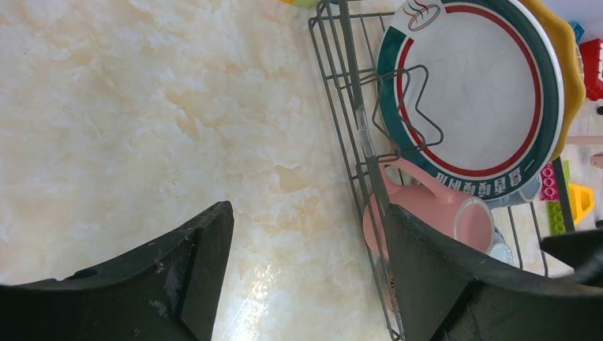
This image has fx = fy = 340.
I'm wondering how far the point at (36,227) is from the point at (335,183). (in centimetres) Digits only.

27

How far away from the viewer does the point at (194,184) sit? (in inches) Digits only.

12

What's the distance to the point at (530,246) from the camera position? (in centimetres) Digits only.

55

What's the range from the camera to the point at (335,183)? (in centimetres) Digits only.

38

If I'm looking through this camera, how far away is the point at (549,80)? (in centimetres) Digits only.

25

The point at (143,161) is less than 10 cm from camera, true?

no

